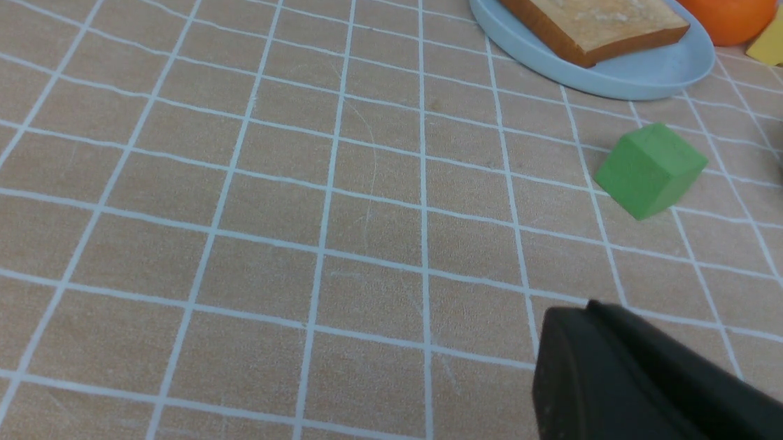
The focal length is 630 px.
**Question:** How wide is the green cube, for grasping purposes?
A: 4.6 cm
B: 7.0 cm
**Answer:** A: 4.6 cm

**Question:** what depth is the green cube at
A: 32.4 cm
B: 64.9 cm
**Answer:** A: 32.4 cm

